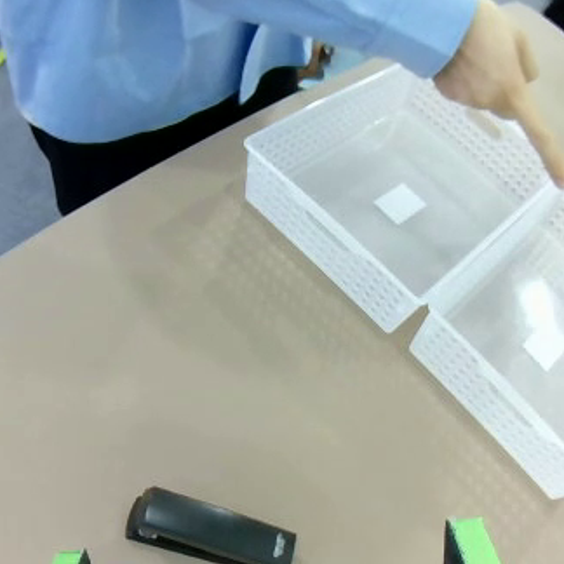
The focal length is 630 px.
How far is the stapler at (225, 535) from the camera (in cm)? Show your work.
Actual span ~ 11.7 cm
Edges: (132, 510), (293, 554)
Span in the image = sqrt((293 - 132)**2 + (554 - 510)**2) = 167 px
Distance from the camera = focal length * actual span / span in the image = 630 * 11.7 / 167 = 44.1 cm
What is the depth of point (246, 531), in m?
0.42
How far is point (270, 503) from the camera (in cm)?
47.8
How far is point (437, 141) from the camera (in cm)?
67.8
